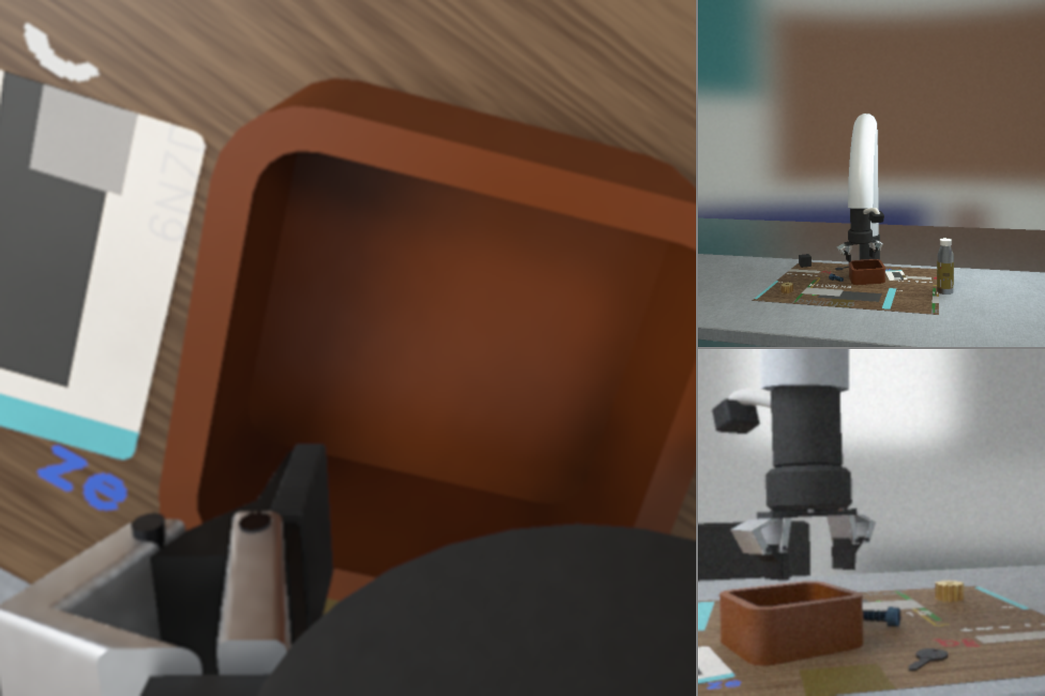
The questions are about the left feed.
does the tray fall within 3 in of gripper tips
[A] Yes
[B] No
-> A
